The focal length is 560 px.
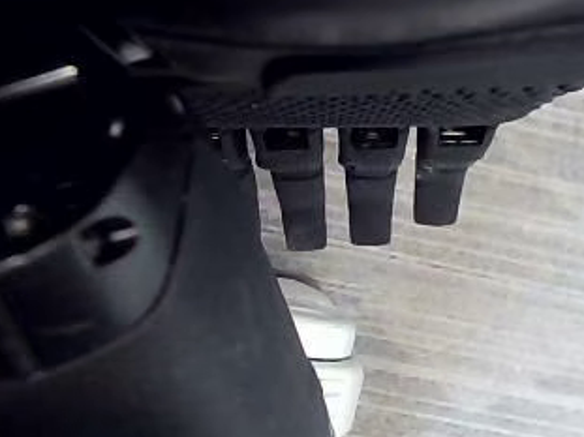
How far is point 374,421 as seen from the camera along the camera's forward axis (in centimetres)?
69.3

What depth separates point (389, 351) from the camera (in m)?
0.69

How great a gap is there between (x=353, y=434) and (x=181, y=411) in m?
0.67

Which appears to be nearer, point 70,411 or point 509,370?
point 70,411

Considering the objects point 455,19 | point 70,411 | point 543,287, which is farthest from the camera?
point 543,287

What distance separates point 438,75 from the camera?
0.06 meters

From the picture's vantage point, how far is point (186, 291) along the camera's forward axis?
2.89 inches

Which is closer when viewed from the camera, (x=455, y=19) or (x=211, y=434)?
(x=455, y=19)

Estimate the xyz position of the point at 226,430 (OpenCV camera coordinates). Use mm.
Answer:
(-9, 30, 83)

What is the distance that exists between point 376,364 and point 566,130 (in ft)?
1.21

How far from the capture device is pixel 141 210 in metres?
0.07

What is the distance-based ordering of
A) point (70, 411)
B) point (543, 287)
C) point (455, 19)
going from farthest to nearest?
1. point (543, 287)
2. point (70, 411)
3. point (455, 19)

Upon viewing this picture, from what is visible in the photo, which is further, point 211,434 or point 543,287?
point 543,287

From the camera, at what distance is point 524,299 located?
0.67 metres

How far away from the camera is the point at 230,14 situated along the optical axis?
5.3 cm

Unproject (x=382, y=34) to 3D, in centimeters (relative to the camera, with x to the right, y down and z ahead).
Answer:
(0.9, -1.8, 5.3)

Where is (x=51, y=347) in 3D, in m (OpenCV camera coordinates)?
(-0.027, 0.014, 0.068)

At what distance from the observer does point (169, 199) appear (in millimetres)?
68

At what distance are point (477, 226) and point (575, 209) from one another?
0.12 m

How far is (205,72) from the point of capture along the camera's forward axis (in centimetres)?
5.9

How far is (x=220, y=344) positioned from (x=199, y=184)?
2.2cm

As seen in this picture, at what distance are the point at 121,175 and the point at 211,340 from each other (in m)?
0.03

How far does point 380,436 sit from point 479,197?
0.31 meters
